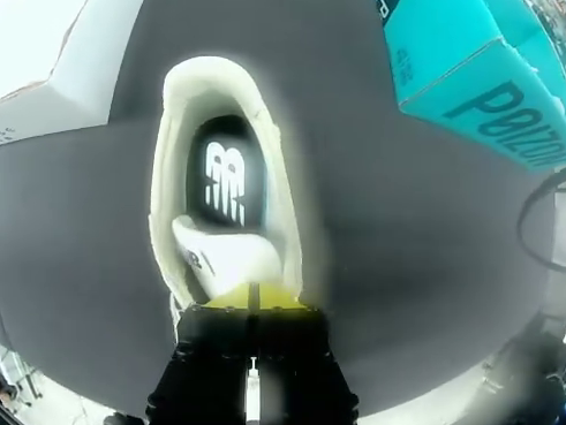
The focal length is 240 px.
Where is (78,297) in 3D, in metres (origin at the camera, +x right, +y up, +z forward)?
(-0.217, -0.101, 0.184)

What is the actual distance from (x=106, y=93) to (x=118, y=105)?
19 mm

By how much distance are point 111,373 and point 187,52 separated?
382mm

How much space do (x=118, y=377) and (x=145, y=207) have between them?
218mm

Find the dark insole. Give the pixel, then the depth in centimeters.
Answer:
(227,174), 15.1 centimeters

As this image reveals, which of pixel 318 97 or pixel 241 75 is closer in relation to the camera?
pixel 241 75

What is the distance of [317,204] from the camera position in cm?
22.0

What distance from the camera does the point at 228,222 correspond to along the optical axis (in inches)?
6.25

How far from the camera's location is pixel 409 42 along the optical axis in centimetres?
18.4

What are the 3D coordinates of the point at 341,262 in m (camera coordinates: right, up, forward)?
(0.056, -0.047, 0.225)

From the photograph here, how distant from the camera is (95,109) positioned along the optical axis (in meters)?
0.161

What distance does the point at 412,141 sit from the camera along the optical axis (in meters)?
0.236

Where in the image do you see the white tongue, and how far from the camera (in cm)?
(226, 249), 11.1 cm

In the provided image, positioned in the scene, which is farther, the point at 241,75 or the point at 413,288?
the point at 413,288

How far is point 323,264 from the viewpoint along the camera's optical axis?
0.727 ft

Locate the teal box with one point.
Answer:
(473, 42)

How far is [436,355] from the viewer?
0.835ft

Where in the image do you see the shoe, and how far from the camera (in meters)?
[172,134], 0.123 meters

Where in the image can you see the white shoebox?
(46,30)

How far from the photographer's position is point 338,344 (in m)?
0.227

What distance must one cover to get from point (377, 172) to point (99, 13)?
0.316m
